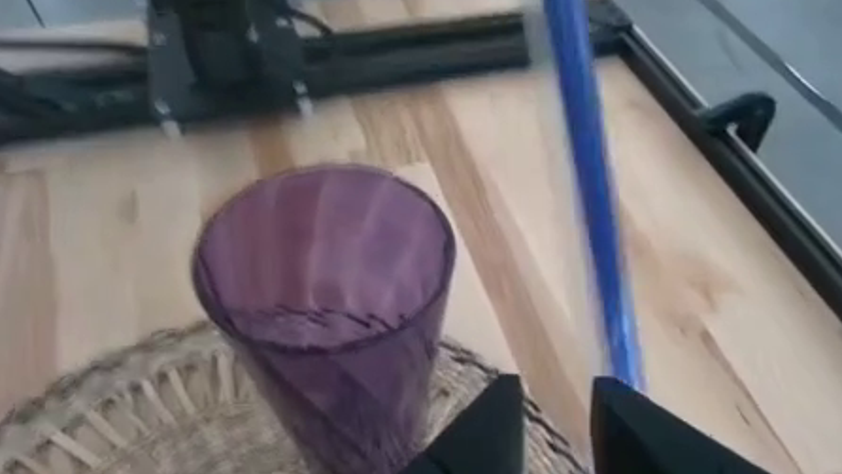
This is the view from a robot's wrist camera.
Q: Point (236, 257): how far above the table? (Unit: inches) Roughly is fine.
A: around 6 inches
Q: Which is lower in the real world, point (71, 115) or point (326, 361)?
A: point (71, 115)
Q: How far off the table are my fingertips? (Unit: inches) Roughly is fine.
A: around 9 inches
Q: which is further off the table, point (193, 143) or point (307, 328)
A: point (307, 328)
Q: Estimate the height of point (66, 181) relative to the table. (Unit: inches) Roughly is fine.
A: around 0 inches
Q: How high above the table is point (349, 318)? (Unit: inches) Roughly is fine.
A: around 3 inches
